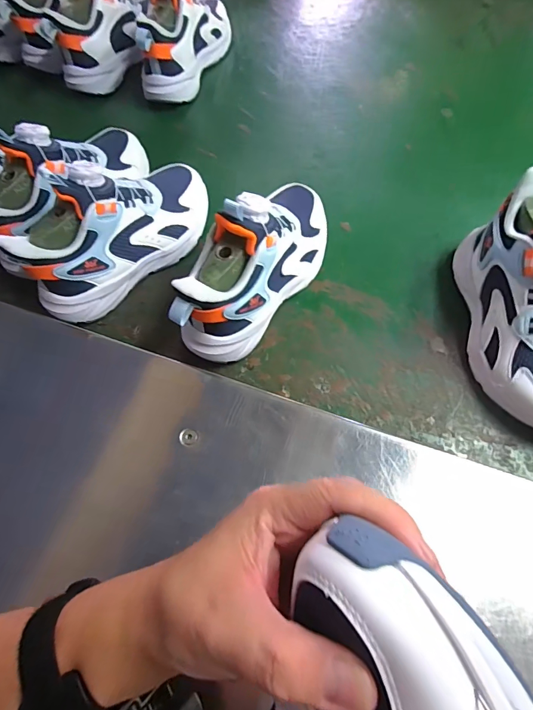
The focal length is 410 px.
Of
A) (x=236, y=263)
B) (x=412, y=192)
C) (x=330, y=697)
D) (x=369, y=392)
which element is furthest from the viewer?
(x=412, y=192)

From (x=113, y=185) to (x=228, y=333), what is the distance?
0.17 metres

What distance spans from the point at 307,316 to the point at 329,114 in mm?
320

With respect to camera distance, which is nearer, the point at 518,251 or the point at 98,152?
the point at 518,251

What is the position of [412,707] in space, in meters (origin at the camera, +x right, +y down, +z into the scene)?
(0.043, 0.104, 0.118)

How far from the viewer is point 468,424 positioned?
1.152ft

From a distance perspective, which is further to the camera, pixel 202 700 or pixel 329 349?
pixel 329 349

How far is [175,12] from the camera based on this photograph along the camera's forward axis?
517mm

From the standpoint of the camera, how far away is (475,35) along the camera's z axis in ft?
1.98

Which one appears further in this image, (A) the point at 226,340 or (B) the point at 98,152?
(B) the point at 98,152

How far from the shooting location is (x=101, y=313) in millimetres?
407

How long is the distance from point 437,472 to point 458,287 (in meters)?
0.20

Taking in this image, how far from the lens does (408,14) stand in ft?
2.09

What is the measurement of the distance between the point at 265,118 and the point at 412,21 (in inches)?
12.01

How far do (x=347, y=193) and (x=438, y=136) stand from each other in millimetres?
152

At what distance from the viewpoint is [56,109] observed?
693mm

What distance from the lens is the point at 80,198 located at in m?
0.34

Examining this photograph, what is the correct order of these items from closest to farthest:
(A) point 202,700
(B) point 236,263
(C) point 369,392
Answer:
1. (A) point 202,700
2. (B) point 236,263
3. (C) point 369,392

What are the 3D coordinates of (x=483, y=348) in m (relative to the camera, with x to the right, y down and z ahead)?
(0.192, -0.006, 0.361)

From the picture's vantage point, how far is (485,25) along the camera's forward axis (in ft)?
2.01

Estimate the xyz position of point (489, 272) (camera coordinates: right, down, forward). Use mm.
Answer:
(197, -73, 362)

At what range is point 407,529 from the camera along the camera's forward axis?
5.80 inches

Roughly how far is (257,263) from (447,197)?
27.9 centimetres
